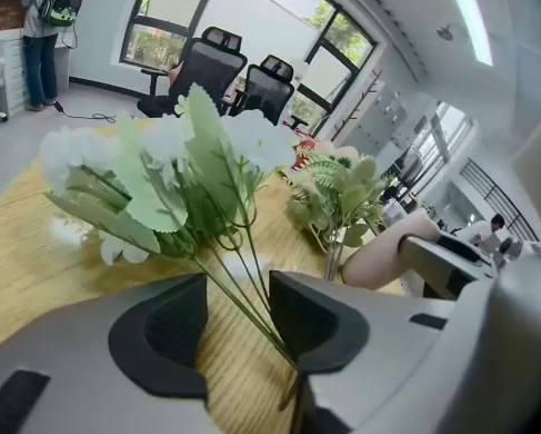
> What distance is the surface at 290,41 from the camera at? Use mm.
Estimated at 1664 mm.
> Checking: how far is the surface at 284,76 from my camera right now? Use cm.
Around 130.7 cm.
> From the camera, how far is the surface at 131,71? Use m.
Looks like 1.221 m.
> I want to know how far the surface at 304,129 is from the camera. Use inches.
111.7 in, roughly.
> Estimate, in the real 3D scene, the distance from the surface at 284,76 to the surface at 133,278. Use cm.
It comes to 186.6 cm.
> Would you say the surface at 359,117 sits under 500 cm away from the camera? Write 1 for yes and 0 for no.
1
